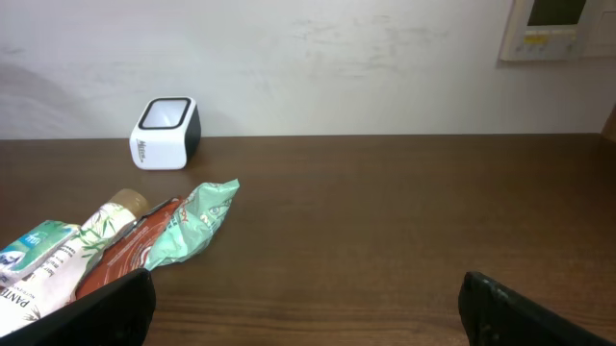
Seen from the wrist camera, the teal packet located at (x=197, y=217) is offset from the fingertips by 11.5 cm to the left.
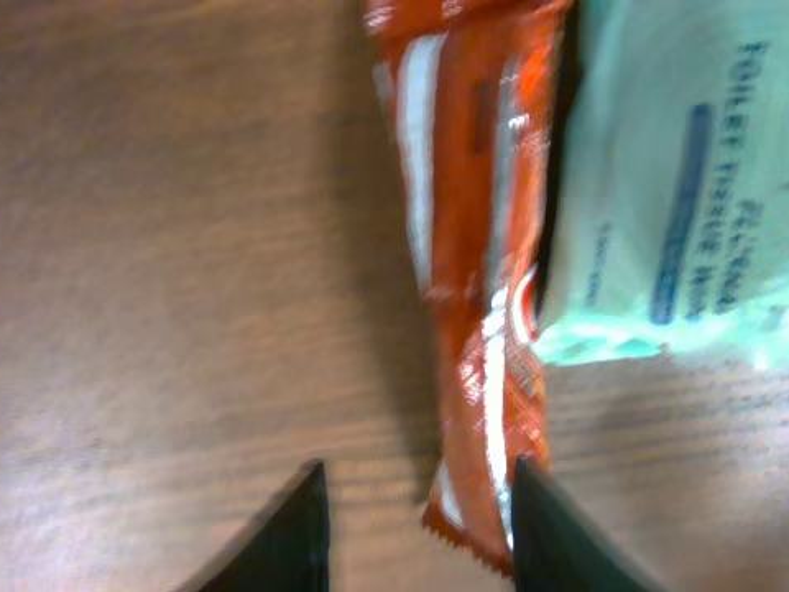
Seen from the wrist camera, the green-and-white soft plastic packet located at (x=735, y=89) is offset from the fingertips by 6.2 cm to the right.
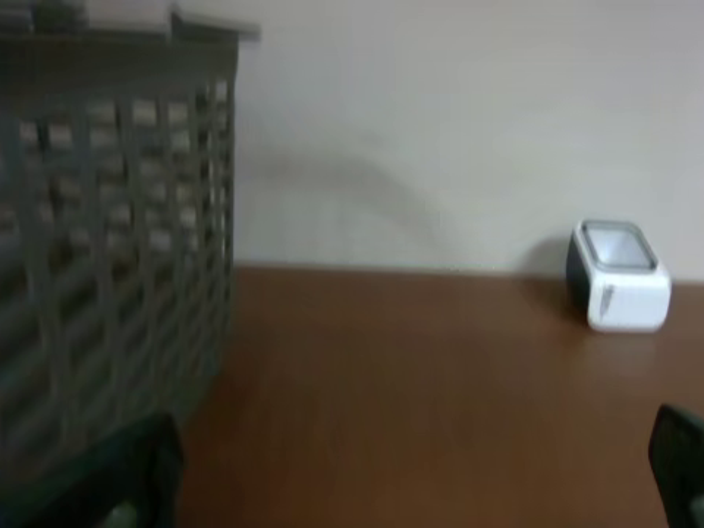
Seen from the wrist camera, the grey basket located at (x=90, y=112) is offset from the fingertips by 13.4 cm to the left.
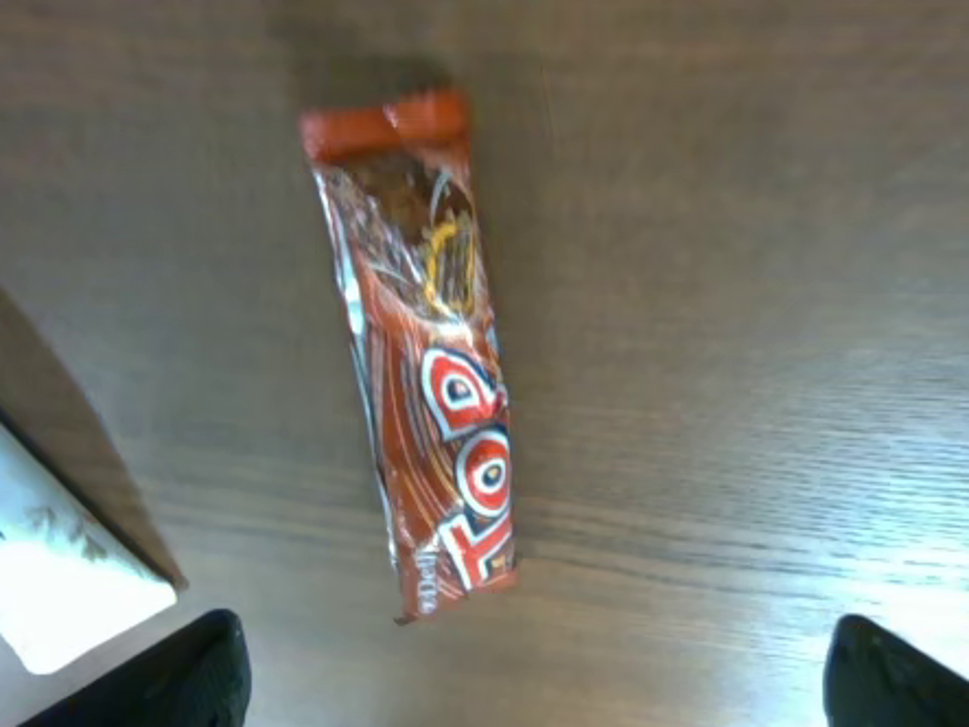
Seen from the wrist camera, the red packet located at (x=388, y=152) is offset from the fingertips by 4.1 cm to the left.
